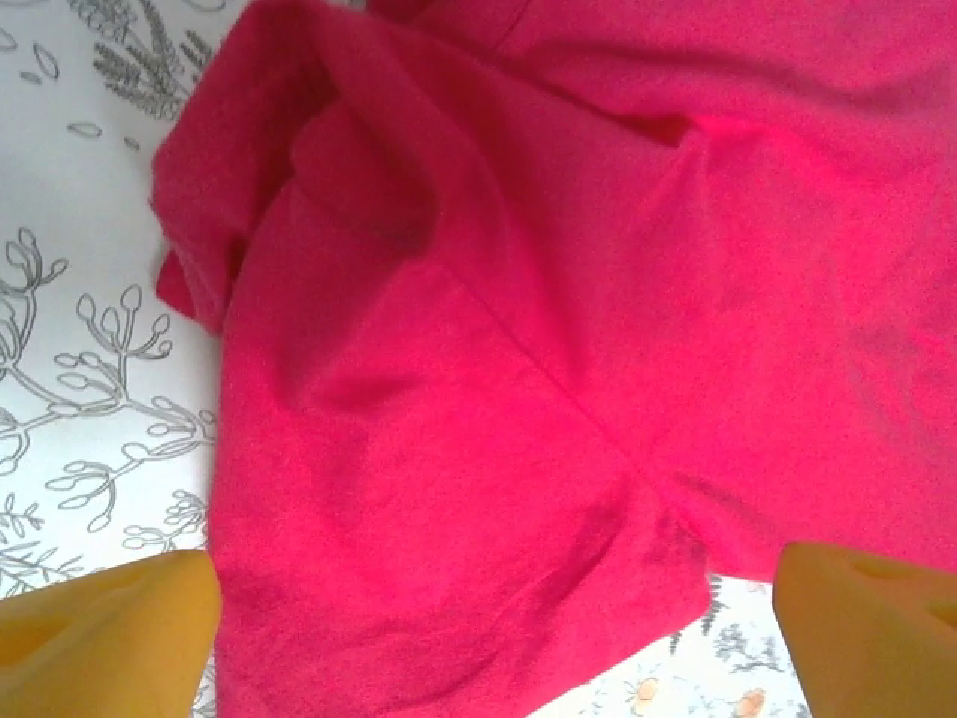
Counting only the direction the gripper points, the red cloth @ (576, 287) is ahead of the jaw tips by 101 mm.
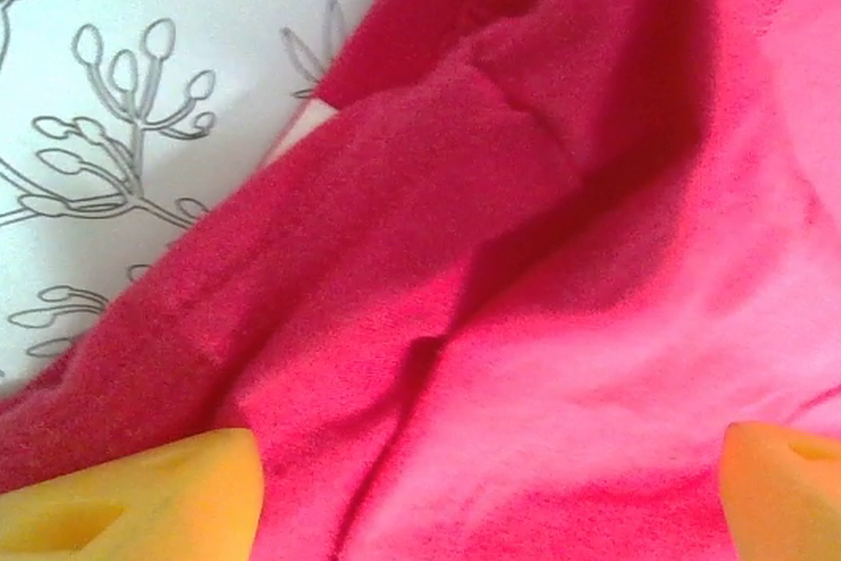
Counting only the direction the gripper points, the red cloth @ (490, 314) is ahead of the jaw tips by 22 mm.
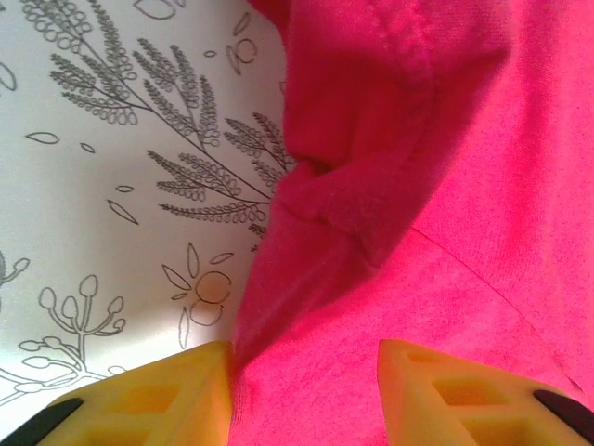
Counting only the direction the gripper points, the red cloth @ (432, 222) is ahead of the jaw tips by 47 mm.
